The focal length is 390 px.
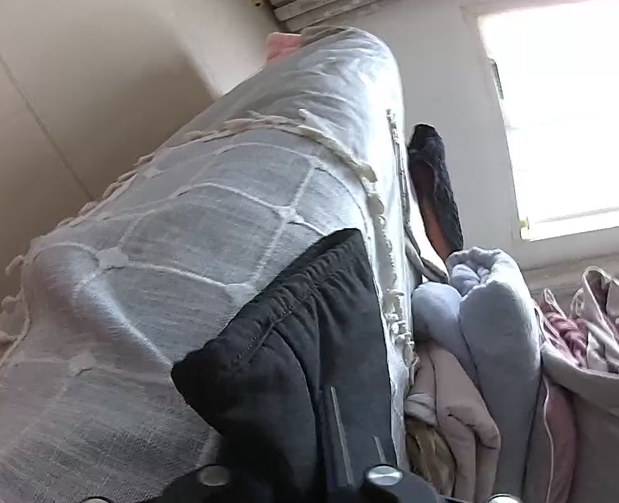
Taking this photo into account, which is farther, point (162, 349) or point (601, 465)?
point (601, 465)

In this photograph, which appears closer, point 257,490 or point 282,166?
point 257,490

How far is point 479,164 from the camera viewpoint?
2.114m

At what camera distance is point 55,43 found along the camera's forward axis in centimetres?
56.9

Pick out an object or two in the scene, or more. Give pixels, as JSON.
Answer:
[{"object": "bright window", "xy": [589, 121]}]

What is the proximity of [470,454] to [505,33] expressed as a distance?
2.104 meters

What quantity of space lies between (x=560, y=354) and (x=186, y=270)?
538mm

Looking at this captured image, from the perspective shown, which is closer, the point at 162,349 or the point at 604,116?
the point at 162,349

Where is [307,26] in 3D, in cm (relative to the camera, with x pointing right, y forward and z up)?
(0.2, 172.4, 112.2)

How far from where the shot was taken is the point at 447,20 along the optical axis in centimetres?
166.6

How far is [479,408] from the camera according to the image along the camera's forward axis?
1.404ft

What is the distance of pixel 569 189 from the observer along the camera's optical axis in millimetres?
2164

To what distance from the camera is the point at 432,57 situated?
1.796 m

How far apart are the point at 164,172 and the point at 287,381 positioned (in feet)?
0.681

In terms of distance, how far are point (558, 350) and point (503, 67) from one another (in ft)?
6.154

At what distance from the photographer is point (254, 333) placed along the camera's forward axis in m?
0.114

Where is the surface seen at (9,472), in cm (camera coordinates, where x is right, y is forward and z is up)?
(-10.2, 8.8, -7.1)

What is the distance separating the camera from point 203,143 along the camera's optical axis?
30.0 cm
